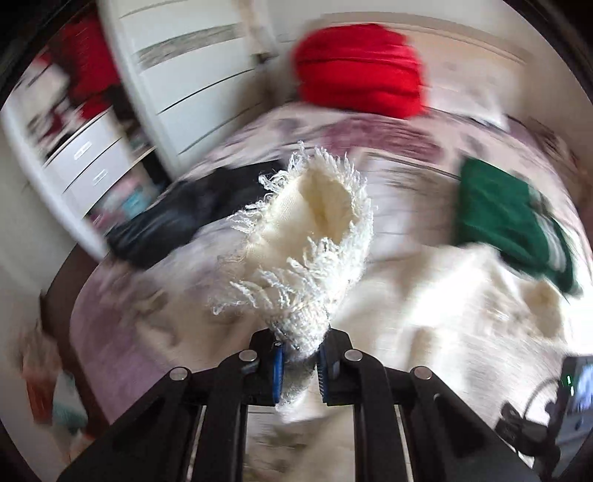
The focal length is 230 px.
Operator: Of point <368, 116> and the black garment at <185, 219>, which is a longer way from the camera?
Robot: point <368, 116>
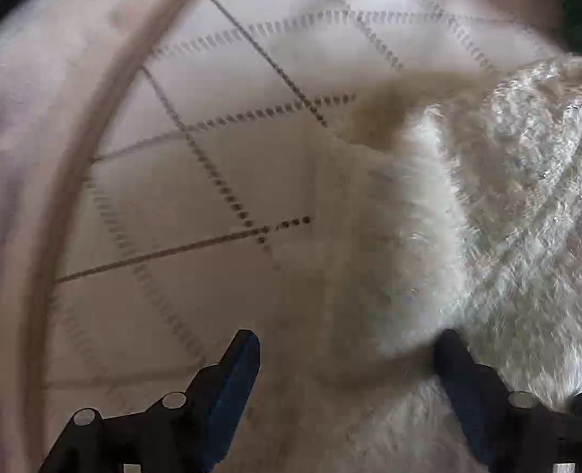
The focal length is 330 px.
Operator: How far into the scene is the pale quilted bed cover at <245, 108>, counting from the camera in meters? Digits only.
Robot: 0.147
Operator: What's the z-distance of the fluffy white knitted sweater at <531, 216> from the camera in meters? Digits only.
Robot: 0.104
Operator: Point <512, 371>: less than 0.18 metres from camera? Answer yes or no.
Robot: yes
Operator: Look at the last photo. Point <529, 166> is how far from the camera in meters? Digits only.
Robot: 0.106
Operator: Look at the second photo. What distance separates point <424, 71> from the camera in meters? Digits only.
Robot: 0.143
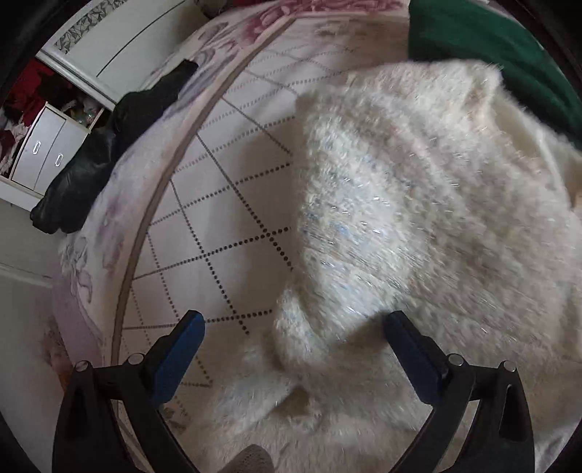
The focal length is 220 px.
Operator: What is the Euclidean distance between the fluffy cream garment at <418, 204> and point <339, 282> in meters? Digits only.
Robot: 0.061
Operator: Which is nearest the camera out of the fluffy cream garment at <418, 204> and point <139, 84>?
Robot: fluffy cream garment at <418, 204>
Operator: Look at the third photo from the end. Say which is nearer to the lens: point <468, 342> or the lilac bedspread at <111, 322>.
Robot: point <468, 342>
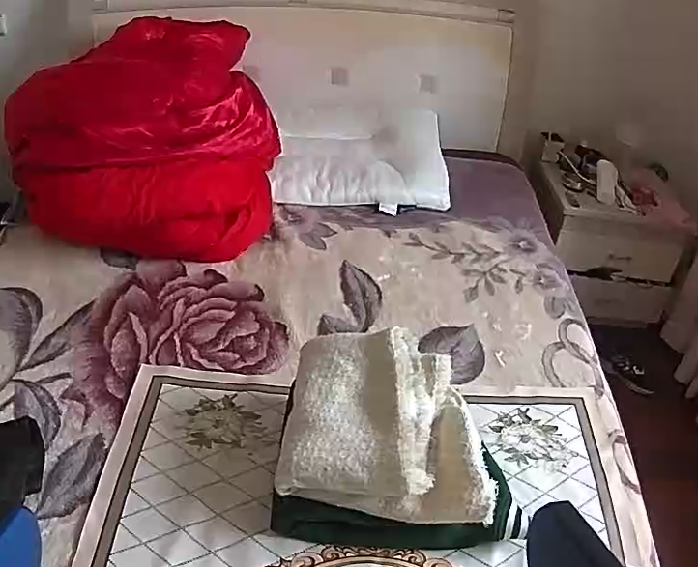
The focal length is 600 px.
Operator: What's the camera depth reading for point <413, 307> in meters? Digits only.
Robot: 1.226
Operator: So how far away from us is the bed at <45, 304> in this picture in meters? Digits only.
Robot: 1.141
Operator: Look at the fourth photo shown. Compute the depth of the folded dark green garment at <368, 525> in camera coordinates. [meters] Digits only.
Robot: 0.770
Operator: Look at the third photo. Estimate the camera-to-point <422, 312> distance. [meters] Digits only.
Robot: 0.101
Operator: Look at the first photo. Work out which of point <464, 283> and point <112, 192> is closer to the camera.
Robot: point <464, 283>
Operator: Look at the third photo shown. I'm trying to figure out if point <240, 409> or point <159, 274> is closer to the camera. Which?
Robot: point <240, 409>
